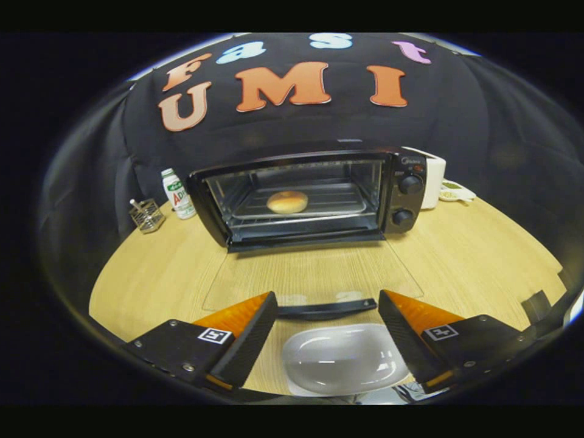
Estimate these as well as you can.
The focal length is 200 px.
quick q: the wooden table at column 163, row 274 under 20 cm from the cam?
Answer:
no
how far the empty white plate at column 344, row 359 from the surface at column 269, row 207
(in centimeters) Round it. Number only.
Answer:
31
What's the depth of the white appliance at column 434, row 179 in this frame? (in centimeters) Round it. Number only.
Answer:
36
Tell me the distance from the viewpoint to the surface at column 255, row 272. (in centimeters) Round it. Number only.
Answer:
33
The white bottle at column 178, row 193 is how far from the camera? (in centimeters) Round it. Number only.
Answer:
53
